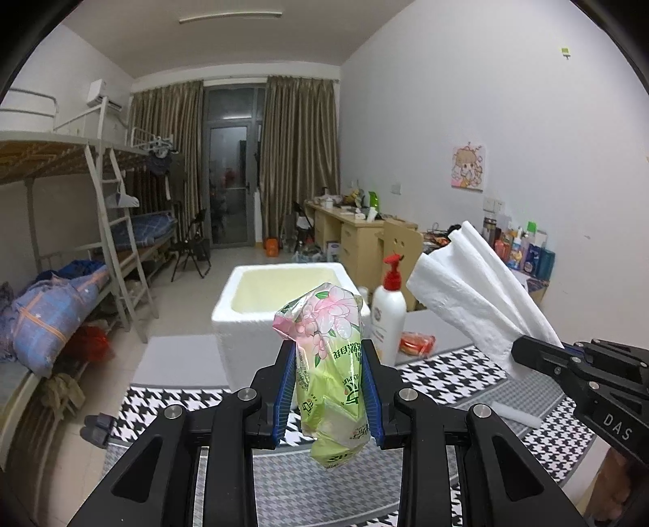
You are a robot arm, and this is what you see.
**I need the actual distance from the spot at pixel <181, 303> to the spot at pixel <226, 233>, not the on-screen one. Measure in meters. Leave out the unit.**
1.914

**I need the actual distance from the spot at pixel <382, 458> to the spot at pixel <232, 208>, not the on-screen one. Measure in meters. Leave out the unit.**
3.905

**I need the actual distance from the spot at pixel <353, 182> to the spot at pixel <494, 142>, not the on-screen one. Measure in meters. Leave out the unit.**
2.271

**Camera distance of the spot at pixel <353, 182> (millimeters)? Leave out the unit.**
3187

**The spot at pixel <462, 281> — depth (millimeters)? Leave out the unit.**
146

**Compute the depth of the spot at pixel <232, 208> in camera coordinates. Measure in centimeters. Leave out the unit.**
357.3

